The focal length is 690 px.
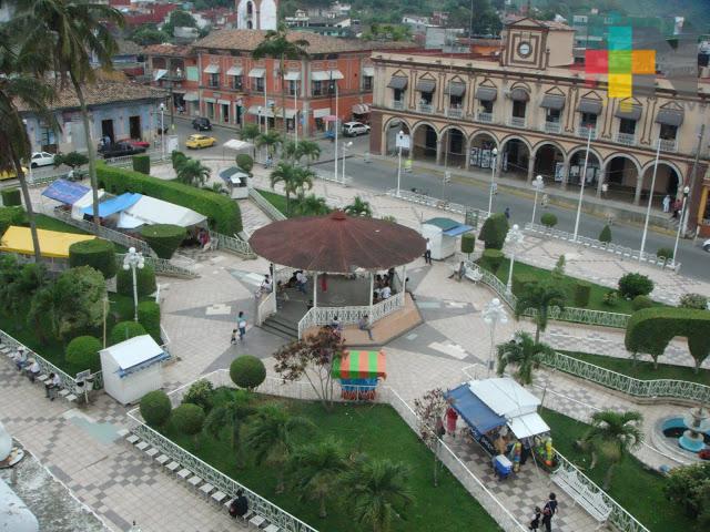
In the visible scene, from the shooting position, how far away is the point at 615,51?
141 ft

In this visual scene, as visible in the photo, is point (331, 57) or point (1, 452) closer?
point (1, 452)

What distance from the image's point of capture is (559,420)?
23.5 meters

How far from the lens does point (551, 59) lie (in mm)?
52406

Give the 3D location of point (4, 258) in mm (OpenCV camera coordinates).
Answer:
(-13820, -285, 27266)

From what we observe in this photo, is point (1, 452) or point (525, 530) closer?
point (1, 452)

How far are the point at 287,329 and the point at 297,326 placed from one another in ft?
2.81

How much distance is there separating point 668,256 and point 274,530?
2944 centimetres

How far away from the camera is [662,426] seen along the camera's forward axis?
2331 centimetres

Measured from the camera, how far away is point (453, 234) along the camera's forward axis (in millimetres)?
37406

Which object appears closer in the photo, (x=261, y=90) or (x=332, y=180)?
(x=332, y=180)

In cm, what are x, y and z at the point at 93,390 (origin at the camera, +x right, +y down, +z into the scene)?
(-911, 435, 2408)

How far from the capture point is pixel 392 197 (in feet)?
164

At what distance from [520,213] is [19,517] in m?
43.6

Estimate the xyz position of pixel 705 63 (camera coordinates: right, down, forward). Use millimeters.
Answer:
(27292, -15787, 53844)

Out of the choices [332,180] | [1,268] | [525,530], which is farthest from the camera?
[332,180]

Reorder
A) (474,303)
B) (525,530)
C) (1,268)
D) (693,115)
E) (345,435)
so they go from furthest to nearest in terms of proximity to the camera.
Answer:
(693,115)
(474,303)
(1,268)
(345,435)
(525,530)

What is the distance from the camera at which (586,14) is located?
74.4 metres

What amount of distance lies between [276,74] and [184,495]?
54.7m

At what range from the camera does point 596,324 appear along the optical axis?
3066 cm

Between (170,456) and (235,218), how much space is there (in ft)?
64.5

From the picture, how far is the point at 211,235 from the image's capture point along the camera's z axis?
125 feet

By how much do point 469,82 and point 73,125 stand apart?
106ft
